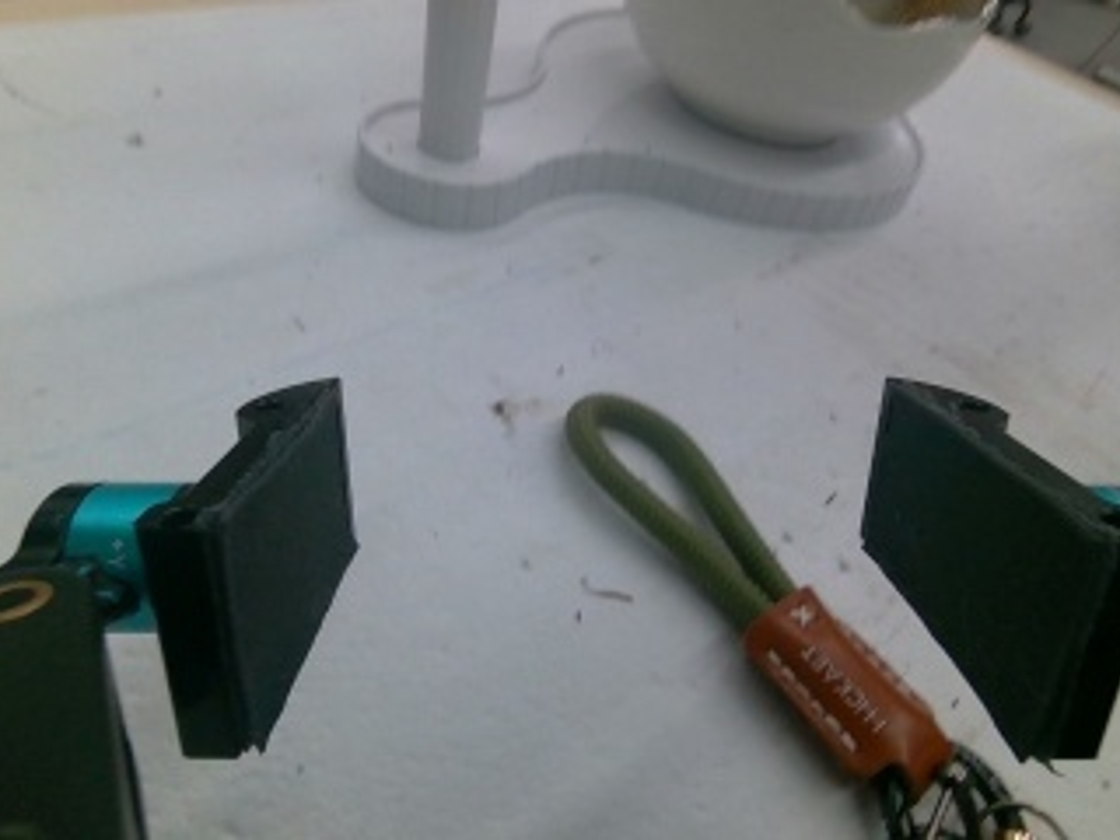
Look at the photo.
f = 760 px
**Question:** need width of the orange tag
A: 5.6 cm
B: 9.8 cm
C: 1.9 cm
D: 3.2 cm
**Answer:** C: 1.9 cm

